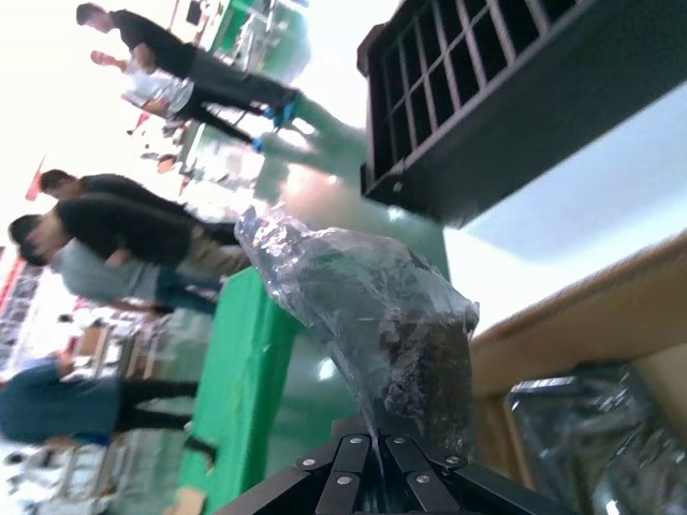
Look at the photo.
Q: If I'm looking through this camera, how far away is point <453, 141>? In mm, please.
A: about 469mm
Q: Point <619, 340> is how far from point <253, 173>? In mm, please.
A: about 4463mm
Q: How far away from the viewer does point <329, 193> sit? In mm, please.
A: about 2788mm
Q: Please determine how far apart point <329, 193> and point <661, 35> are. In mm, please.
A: about 2458mm
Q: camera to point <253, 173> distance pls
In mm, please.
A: about 4533mm
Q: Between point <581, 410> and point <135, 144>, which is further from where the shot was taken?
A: point <135, 144>
